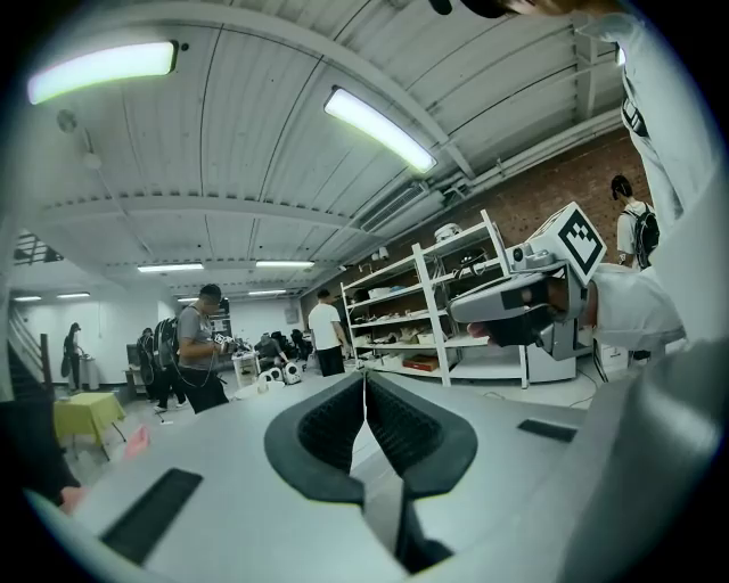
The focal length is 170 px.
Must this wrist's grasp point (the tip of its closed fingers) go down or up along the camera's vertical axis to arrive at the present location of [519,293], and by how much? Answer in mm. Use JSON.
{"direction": "up", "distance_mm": 48}

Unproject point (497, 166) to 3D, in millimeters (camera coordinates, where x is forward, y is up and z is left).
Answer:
(1683, 1601, -1761)

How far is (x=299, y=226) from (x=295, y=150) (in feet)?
5.209

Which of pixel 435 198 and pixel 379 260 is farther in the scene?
pixel 379 260

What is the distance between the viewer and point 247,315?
5.776 m

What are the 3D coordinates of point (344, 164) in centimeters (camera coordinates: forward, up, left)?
(186.9, 151.4, 24.3)

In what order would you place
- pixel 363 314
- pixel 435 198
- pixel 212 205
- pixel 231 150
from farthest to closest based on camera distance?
1. pixel 363 314
2. pixel 435 198
3. pixel 212 205
4. pixel 231 150

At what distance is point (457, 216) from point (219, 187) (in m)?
3.556

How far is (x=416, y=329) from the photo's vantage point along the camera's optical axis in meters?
2.724

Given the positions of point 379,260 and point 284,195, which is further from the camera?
point 379,260

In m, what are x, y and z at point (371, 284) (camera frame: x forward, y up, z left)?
(3.912, 0.072, -0.171)

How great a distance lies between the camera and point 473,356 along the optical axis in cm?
244.4

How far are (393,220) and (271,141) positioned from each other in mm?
2179

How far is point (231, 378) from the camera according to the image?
4260 mm

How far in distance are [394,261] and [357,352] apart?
2393 mm

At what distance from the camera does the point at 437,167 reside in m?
2.125

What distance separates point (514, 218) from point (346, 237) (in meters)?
3.225

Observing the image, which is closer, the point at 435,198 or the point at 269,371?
the point at 435,198

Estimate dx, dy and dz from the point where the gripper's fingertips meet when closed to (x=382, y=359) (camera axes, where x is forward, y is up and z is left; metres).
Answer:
(3.074, -1.337, -0.335)

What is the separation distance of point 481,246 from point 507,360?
67.52 inches

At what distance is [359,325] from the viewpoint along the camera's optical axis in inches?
141.89

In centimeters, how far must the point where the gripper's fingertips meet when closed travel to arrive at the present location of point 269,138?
213.7

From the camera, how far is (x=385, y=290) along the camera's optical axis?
3.180 m

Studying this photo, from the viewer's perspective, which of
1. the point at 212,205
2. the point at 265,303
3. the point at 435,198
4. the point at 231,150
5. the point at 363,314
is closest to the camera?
the point at 231,150

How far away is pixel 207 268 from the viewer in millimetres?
3088

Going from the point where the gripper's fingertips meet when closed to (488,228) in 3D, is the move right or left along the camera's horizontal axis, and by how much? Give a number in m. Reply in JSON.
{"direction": "right", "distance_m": 1.442}

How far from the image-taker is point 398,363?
2998 mm
